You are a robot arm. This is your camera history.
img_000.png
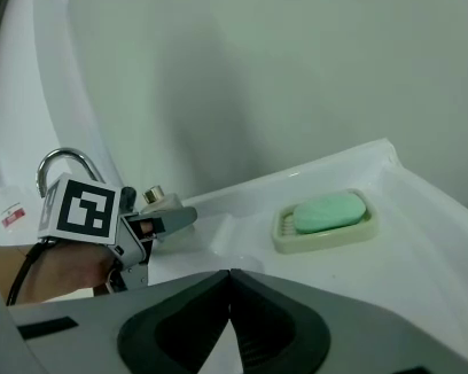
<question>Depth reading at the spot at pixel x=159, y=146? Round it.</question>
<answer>Approximately 0.49 meters</answer>
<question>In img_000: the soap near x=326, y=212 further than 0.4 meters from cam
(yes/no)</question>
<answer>No</answer>
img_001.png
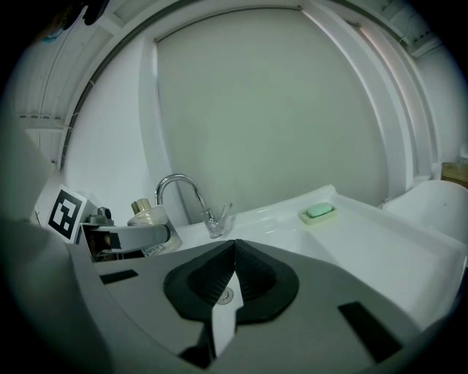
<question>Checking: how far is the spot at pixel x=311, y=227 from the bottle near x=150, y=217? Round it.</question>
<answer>Approximately 0.40 meters</answer>
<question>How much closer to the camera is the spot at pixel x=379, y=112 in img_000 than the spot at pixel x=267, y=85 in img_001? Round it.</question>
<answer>0.17 meters</answer>
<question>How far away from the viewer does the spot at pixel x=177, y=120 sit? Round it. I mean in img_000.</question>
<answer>Approximately 0.44 meters</answer>
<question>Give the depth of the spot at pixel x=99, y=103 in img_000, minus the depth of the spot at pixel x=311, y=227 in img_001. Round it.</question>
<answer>0.21 meters</answer>
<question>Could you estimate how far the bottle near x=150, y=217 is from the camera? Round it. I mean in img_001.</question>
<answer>Approximately 0.14 meters</answer>
